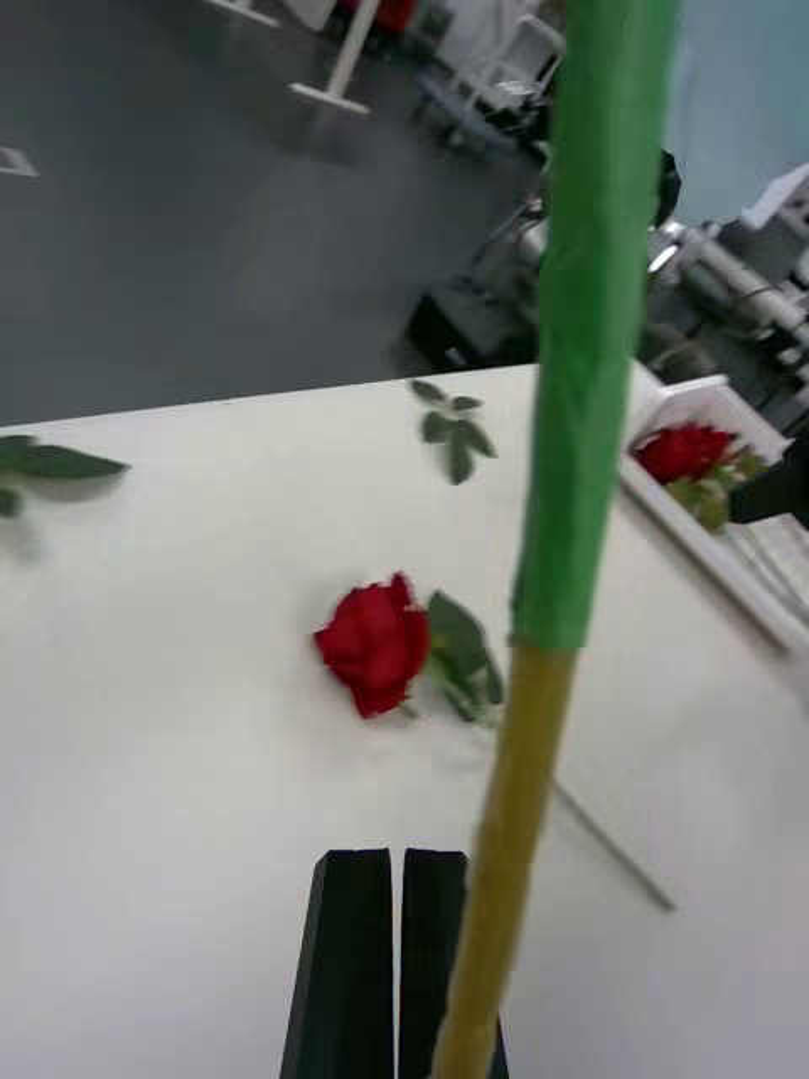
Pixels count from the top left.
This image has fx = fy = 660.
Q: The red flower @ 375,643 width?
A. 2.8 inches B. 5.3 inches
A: A
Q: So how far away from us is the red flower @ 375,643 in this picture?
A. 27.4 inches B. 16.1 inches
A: B
